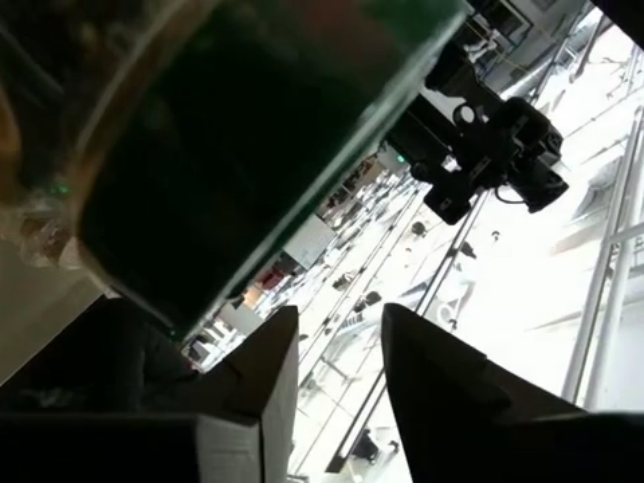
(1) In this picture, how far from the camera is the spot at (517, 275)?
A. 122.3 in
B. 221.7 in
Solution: A.
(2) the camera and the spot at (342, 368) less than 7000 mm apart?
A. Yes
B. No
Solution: A.
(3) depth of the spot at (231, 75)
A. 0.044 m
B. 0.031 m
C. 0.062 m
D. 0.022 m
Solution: C.
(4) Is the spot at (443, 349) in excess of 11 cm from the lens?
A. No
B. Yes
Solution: A.
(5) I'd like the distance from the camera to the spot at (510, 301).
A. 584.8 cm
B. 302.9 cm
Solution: B.
